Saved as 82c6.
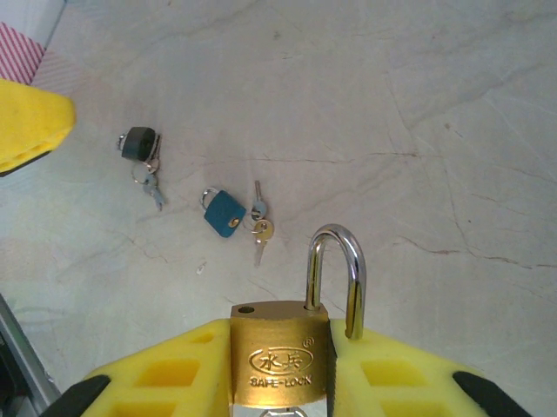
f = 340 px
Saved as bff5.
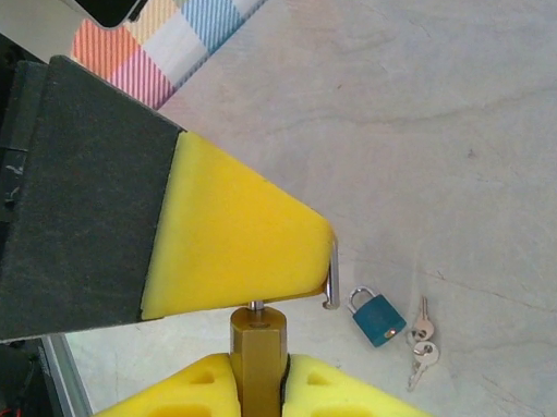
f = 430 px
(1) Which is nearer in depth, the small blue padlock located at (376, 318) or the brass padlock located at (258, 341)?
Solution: It's the brass padlock.
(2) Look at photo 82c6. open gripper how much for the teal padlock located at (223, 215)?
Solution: About 25 mm across.
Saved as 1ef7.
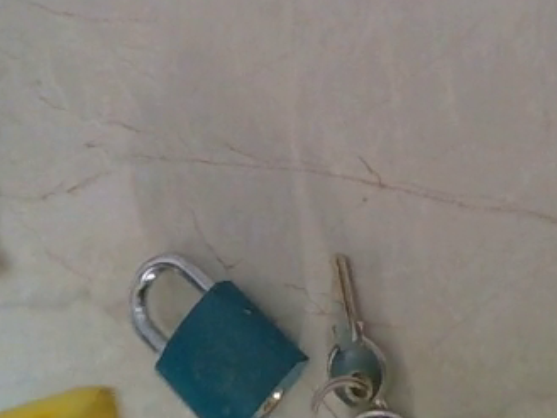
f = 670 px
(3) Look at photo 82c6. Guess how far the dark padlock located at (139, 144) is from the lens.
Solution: 307 mm.
